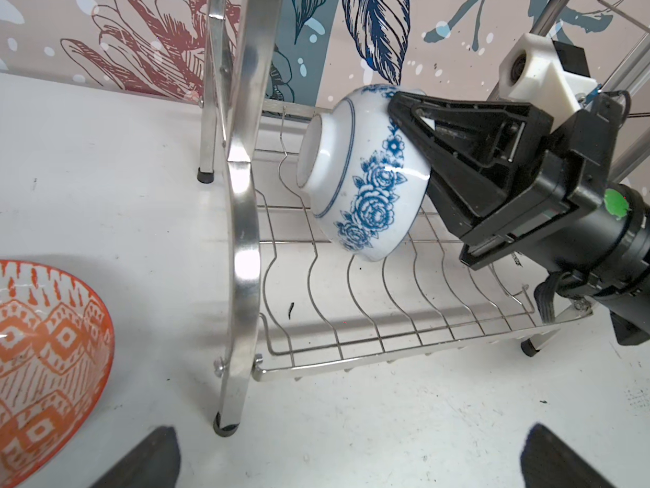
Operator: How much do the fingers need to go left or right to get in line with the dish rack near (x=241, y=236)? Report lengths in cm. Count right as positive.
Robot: -4.3
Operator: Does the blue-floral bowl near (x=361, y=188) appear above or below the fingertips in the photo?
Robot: above
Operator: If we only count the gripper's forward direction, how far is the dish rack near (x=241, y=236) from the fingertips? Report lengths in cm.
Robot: 7.4
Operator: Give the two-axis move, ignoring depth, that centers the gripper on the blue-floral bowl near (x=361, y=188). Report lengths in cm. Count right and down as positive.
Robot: (+1.0, -2.1)
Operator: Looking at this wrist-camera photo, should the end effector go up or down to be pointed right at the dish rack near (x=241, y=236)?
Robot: up
